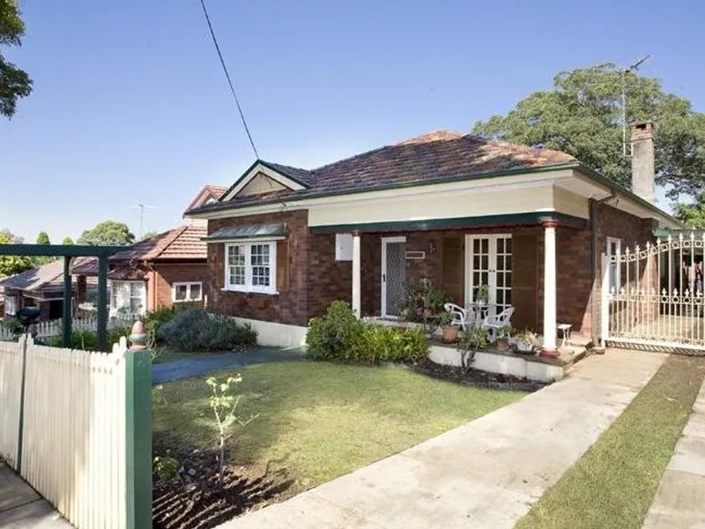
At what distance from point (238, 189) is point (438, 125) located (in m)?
6.39

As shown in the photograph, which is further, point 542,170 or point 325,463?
point 542,170

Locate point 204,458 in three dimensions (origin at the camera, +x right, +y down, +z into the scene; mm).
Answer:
(-1482, 1931, 4719)

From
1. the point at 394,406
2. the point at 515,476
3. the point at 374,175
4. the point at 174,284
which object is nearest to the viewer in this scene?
the point at 515,476

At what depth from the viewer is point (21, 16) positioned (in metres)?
13.1

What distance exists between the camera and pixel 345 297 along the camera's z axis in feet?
41.9

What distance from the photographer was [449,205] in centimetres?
950

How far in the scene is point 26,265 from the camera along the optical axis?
3222 centimetres

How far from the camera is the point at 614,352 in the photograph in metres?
9.95

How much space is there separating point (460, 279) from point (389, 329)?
8.70ft

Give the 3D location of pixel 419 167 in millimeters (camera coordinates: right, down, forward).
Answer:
(1489, -2159, 10578)

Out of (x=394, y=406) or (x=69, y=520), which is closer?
(x=69, y=520)

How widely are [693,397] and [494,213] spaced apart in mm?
4159

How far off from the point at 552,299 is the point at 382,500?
5.79 meters

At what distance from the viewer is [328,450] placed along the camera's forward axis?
194 inches

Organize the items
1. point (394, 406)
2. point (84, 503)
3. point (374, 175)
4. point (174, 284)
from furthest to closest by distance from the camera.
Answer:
point (174, 284)
point (374, 175)
point (394, 406)
point (84, 503)

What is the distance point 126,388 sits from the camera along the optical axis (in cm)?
294

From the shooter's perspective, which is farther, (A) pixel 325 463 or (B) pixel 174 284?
(B) pixel 174 284

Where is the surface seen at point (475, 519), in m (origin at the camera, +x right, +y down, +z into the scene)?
(0.90, 1.86, 3.44)

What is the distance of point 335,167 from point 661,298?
8519mm

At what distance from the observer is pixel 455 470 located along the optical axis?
4312mm

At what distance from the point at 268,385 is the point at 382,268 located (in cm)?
601

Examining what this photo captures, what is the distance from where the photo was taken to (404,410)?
6.48 meters
